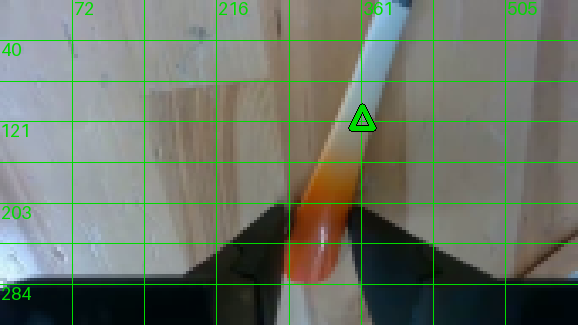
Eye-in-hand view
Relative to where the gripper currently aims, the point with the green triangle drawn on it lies 0.8 centimeters to the right and 4.1 centimeters up.
